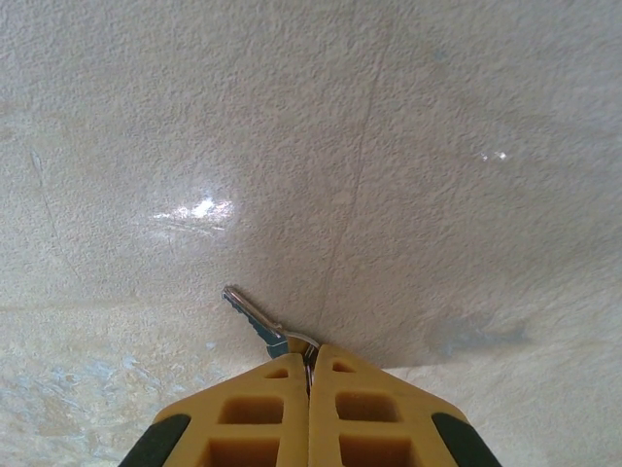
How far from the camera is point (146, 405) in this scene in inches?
4.36

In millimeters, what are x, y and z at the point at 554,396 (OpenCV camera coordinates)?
(61, 41, 94)

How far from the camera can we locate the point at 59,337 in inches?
3.76

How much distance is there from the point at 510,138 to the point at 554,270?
0.099 ft

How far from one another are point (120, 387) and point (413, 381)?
3.17 inches

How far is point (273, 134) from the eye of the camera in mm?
61

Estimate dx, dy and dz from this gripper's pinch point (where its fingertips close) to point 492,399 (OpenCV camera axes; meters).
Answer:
(0.045, 0.007, 0.003)

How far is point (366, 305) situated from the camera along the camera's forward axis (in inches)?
3.19

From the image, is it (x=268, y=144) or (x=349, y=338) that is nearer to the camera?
(x=268, y=144)

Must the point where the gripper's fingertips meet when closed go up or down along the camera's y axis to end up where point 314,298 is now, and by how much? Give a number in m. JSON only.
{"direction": "up", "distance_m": 0.022}

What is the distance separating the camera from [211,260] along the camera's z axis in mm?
77

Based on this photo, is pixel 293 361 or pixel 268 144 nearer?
pixel 268 144

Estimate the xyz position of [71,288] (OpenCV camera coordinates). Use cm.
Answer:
(-5.5, 1.3, 8.5)

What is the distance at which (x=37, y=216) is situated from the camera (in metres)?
0.07

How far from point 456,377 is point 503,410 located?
20 millimetres

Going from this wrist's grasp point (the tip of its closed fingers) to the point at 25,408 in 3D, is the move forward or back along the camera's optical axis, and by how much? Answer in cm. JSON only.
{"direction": "forward", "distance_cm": 2.4}

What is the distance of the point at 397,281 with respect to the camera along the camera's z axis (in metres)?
0.08

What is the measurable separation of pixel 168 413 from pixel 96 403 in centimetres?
6.6

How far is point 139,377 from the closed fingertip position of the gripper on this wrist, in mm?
49

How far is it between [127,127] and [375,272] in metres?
0.05

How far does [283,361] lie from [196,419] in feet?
0.08

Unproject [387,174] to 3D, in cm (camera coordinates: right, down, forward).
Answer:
(1.3, -1.0, 6.4)

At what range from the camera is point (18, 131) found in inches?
2.53

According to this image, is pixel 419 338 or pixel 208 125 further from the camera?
pixel 419 338

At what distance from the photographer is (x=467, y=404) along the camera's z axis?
0.323 feet
